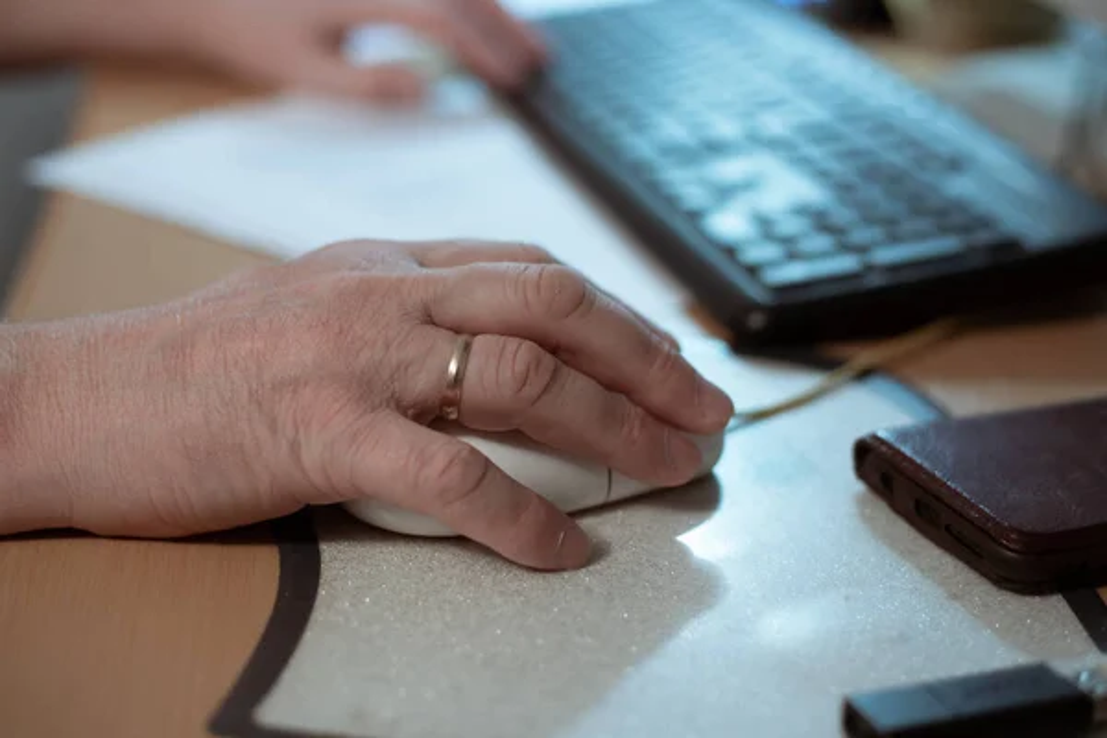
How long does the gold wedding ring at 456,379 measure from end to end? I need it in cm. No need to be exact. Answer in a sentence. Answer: In the real world, the longest dimension of the gold wedding ring at 456,379 is about 2 centimetres.
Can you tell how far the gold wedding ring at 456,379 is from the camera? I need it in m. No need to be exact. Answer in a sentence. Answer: Looking through the camera, the gold wedding ring at 456,379 is about 0.48 metres away.
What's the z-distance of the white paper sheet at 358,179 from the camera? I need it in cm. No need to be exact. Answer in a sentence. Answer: The white paper sheet at 358,179 is at a depth of 69 centimetres.
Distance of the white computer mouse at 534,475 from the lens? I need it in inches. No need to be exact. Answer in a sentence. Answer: The white computer mouse at 534,475 appears at a camera distance of 19 inches.
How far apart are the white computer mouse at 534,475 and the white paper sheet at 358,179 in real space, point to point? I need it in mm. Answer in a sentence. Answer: The distance of the white computer mouse at 534,475 from the white paper sheet at 358,179 is about 228 millimetres.
